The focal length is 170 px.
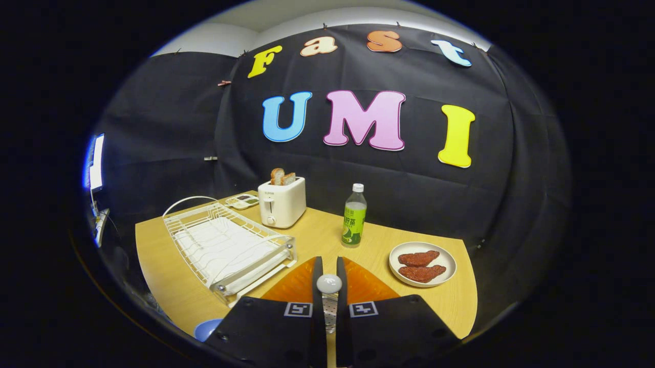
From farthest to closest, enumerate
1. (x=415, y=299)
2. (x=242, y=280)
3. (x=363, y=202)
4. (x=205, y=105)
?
1. (x=205, y=105)
2. (x=363, y=202)
3. (x=242, y=280)
4. (x=415, y=299)

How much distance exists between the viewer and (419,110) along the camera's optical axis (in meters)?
0.532

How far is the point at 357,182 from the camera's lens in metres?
0.698

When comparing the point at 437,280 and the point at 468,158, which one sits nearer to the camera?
the point at 437,280

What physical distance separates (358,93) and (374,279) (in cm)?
73.5

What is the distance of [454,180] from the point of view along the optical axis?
56.1cm

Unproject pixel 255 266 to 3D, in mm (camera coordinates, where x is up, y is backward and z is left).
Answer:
(-170, -272, 150)

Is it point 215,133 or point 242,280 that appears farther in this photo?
point 215,133

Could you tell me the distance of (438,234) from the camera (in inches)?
24.93

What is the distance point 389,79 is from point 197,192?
51.14 inches

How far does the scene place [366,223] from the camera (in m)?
0.623

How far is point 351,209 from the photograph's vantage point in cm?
43.6

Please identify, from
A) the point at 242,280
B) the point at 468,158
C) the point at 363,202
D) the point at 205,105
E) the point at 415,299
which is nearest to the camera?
the point at 415,299

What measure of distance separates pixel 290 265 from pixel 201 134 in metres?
1.047

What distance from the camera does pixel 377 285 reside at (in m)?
0.089

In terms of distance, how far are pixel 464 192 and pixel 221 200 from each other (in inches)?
46.32

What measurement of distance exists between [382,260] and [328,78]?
84.8 cm

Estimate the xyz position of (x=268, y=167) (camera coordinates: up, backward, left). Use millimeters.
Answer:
(144, -840, 338)

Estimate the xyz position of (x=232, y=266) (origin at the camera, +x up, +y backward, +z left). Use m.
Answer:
(-0.212, -0.314, 0.245)

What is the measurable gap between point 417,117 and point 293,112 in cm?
55.6

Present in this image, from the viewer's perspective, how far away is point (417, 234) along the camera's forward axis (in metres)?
0.538

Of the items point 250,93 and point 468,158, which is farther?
point 250,93

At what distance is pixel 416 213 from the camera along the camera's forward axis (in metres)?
0.647
